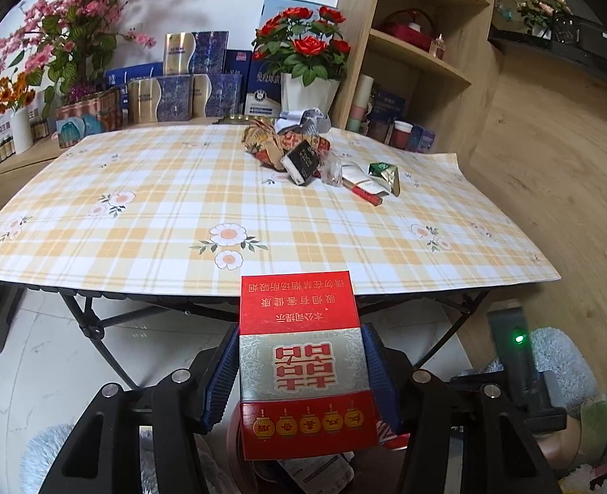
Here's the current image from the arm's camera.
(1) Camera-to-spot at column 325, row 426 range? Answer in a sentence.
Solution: The depth is 82 millimeters.
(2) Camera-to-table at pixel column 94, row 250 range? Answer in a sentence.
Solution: The depth is 200 millimeters.
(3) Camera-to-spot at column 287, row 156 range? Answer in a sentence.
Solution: The depth is 348 millimeters.
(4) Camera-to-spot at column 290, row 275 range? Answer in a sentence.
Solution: The depth is 125 millimeters.
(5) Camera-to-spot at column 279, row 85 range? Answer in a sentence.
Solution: The depth is 799 millimeters.
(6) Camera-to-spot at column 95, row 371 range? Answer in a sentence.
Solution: The depth is 470 millimeters.
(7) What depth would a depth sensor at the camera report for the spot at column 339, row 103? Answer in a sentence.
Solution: It's 675 millimeters away.
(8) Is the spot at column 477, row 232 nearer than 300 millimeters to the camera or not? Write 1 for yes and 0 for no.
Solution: 0
